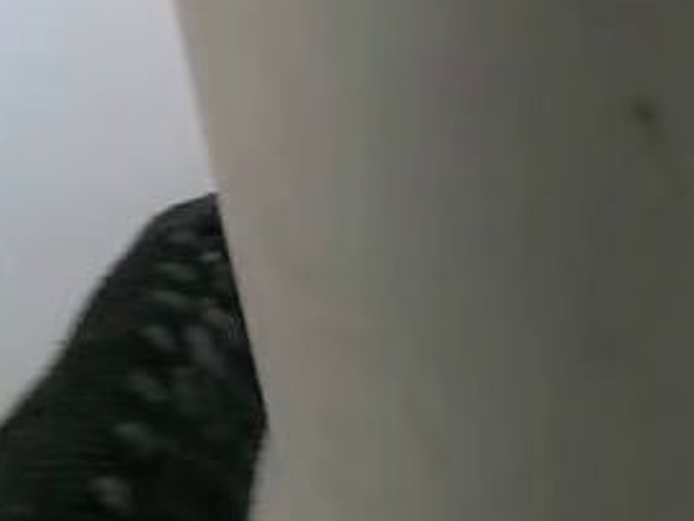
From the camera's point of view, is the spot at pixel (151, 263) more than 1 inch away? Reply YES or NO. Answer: YES.
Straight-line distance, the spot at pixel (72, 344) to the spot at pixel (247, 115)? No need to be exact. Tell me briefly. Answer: Roughly 1 inch.
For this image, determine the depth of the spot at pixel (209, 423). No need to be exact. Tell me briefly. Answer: It's about 3 inches away.
